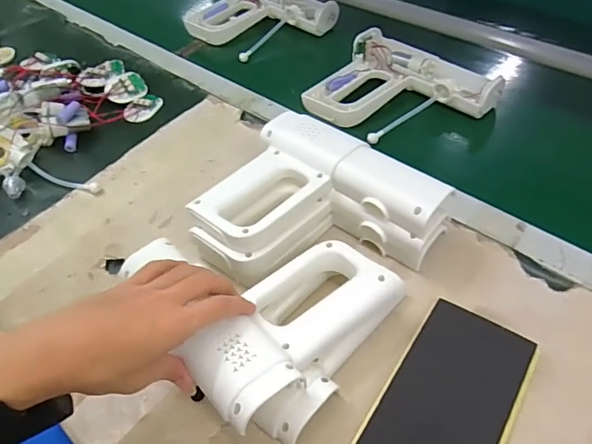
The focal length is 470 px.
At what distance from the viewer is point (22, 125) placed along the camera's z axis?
64.3 cm

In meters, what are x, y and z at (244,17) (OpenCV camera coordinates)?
(-0.090, -0.362, 0.828)

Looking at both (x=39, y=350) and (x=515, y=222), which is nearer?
(x=39, y=350)

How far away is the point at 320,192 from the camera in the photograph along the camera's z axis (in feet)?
1.63

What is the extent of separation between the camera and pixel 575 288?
1.514ft

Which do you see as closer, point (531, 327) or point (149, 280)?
point (149, 280)

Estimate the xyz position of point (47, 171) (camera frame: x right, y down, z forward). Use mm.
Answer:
(-336, -69, 638)

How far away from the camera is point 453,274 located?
1.585 feet

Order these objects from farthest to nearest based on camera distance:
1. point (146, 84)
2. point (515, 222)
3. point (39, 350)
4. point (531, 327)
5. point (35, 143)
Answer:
point (146, 84)
point (35, 143)
point (515, 222)
point (531, 327)
point (39, 350)

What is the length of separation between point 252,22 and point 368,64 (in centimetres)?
25.0

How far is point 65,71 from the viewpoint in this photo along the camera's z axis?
726 mm

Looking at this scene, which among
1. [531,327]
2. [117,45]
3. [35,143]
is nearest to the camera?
[531,327]

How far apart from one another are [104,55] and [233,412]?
0.68 m

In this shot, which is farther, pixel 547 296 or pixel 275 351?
pixel 547 296

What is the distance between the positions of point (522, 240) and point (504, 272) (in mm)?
46

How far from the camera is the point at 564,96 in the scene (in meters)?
0.86

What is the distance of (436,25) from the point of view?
0.86 meters

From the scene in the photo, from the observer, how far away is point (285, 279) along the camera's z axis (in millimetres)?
441

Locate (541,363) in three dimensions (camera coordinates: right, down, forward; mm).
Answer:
(208, 120, 409)

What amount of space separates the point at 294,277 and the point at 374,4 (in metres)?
0.66

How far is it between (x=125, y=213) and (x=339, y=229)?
0.901 feet

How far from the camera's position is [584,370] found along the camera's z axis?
0.40 meters

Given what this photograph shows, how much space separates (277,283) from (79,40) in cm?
65.5
